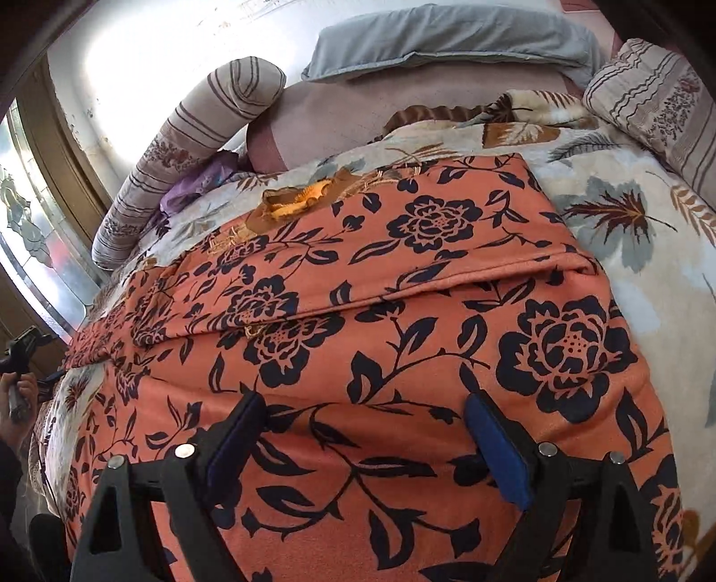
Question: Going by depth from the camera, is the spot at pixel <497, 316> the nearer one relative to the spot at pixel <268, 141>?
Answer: yes

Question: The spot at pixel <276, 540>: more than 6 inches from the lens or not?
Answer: no

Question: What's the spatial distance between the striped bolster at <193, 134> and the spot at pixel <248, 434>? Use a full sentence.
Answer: The distance separating the striped bolster at <193, 134> and the spot at pixel <248, 434> is roughly 22 inches.

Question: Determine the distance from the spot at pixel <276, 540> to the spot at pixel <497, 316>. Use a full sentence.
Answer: Between the spot at pixel <276, 540> and the spot at pixel <497, 316>, the distance is 6 inches.

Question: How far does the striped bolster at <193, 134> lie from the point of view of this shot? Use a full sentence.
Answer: From the lens, the striped bolster at <193, 134> is about 15 inches away.

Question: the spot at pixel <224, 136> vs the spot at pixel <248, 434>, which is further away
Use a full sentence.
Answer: Measured from the camera, the farther of the spot at pixel <224, 136> and the spot at pixel <248, 434> is the spot at pixel <224, 136>.

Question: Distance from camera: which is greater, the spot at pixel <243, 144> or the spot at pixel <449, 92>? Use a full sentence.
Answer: Measured from the camera, the farther of the spot at pixel <243, 144> and the spot at pixel <449, 92> is the spot at pixel <243, 144>.

